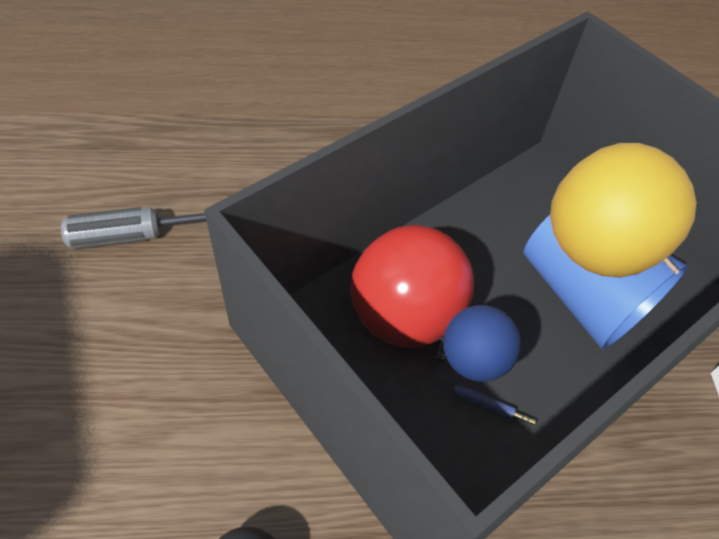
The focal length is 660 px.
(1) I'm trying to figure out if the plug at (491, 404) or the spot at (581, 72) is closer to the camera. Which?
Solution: the plug at (491, 404)
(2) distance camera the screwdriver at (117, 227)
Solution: around 45.0 centimeters
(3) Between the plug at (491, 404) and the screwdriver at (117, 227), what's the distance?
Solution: around 27.3 centimeters
